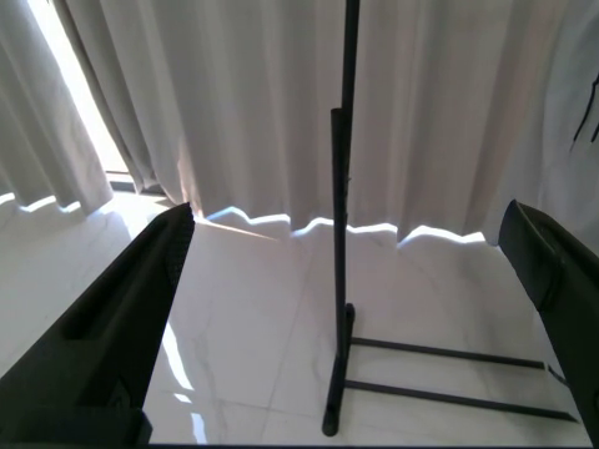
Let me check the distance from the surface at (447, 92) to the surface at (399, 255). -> 0.58 metres.
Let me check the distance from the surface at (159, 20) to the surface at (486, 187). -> 1.21 metres.
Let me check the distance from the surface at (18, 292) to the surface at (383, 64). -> 1.46 metres.
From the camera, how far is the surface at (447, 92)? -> 1.24 metres.
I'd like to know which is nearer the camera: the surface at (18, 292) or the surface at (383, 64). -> The surface at (383, 64).
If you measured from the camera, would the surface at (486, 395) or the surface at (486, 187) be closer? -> The surface at (486, 395).
